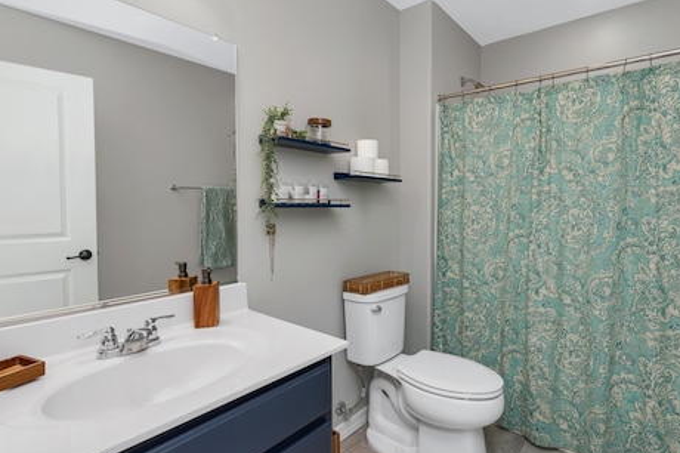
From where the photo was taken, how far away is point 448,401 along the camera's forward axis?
1.57m

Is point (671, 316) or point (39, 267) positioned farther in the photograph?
point (671, 316)

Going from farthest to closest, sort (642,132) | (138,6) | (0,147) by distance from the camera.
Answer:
1. (642,132)
2. (138,6)
3. (0,147)

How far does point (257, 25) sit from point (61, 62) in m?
0.73

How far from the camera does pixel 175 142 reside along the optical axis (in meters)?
1.38

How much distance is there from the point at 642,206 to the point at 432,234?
103cm

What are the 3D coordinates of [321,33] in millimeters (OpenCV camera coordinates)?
(-77, -939, 1845)

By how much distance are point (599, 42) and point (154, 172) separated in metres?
2.53

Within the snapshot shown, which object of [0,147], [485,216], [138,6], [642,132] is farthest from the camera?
[485,216]

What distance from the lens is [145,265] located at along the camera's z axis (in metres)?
1.33

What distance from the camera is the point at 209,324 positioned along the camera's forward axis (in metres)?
1.37

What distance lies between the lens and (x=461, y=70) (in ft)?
7.96

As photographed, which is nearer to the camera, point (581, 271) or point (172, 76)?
point (172, 76)

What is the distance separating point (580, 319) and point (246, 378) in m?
1.58

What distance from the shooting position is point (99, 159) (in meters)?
1.23

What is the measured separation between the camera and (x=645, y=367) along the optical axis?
1.55 m

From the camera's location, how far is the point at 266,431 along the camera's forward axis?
100 centimetres

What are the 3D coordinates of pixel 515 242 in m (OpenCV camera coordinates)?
(0.93, 0.08, 1.92)

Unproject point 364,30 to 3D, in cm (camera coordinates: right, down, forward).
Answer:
(15, -107, 205)

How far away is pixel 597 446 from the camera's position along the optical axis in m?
1.68

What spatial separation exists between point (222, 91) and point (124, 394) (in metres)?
1.05

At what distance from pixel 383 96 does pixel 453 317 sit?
135cm
